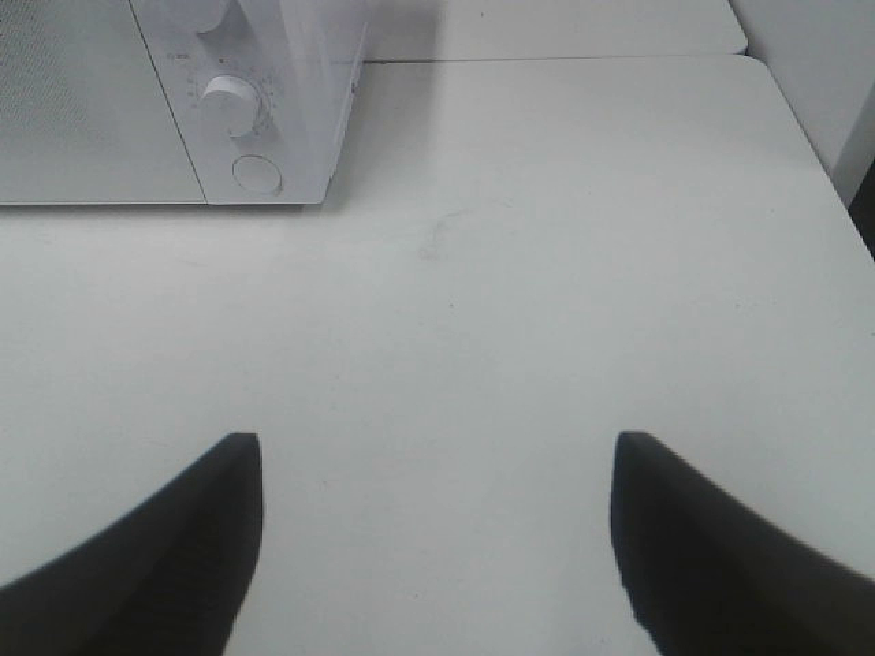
(1) Quick one: gripper-relative move to the microwave at (137, 110), all three components, in centimeters?
Solution: 20.0cm to the left, 2.6cm up and 39.7cm forward in the hand's frame.
